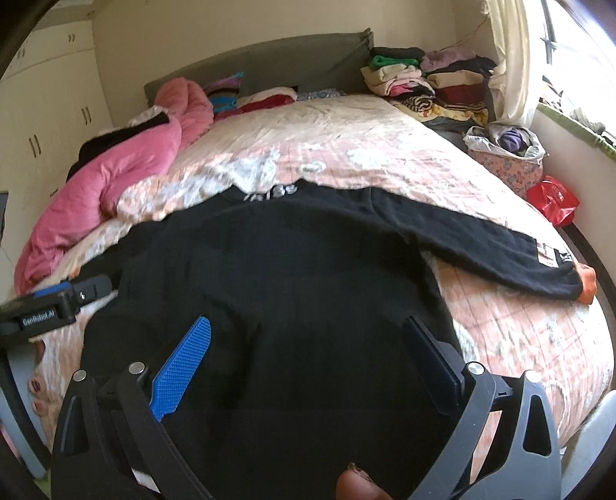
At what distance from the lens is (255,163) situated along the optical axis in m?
0.555

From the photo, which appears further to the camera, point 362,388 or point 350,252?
point 350,252

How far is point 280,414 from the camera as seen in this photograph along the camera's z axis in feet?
0.502

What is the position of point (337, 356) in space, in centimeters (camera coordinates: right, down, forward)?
(2.6, 8.5, 18.1)

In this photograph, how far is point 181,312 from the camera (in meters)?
0.224

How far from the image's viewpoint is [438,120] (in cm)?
119.9

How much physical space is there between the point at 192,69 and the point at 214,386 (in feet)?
7.789

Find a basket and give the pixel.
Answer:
(508, 154)

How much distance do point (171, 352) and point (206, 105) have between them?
1.846 metres

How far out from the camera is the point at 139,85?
153.6 centimetres

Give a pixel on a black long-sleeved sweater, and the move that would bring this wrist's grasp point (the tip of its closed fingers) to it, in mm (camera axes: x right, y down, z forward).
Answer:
(289, 289), offset (-18, 1, 113)

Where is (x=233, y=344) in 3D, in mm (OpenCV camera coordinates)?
(-65, 83, 197)

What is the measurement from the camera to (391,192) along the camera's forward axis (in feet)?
1.161

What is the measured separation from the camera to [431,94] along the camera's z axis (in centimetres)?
113.7

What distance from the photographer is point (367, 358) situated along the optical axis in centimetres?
17.5

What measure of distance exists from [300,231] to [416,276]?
0.159 m

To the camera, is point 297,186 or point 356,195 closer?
point 356,195

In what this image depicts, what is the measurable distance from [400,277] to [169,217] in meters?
0.393

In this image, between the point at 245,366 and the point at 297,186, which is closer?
the point at 245,366
